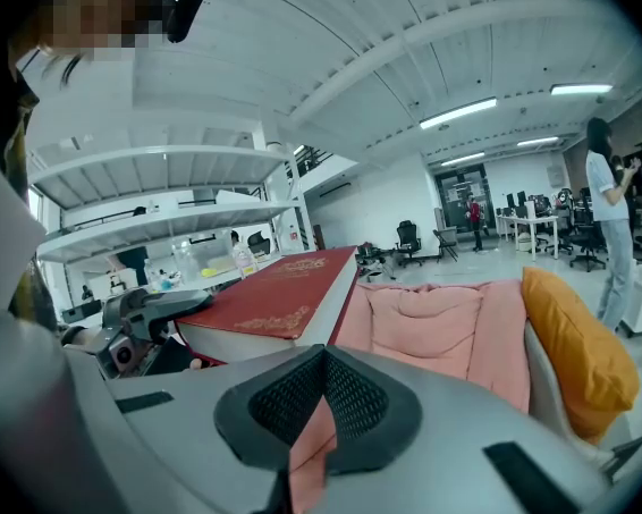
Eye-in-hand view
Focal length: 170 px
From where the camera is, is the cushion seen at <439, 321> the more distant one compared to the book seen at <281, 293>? yes
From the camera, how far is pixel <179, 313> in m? 0.15 m
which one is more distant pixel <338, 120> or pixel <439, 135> pixel <439, 135>
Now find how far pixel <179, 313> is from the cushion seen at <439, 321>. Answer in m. 0.60 m
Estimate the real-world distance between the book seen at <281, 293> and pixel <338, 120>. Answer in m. 3.11 m
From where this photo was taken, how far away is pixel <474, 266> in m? 2.66 m
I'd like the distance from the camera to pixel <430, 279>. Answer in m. 2.82 m
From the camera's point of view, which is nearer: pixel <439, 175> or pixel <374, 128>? pixel <374, 128>
